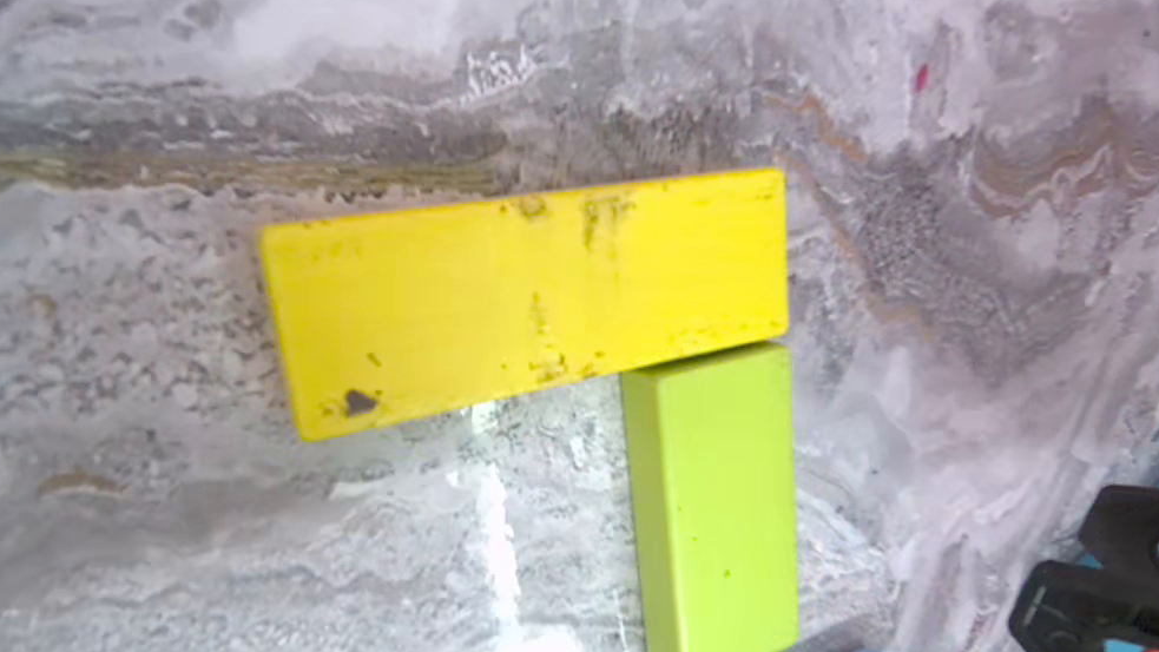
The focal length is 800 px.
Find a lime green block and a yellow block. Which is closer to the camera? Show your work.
Lime green block: pixel (715, 507), depth ≈ 15.0 cm
Yellow block: pixel (526, 298), depth ≈ 12.5 cm
Comparison: 12.5 < 15.0
Answer: yellow block
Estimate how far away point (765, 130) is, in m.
0.15
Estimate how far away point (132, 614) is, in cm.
12.2
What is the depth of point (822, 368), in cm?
17.5
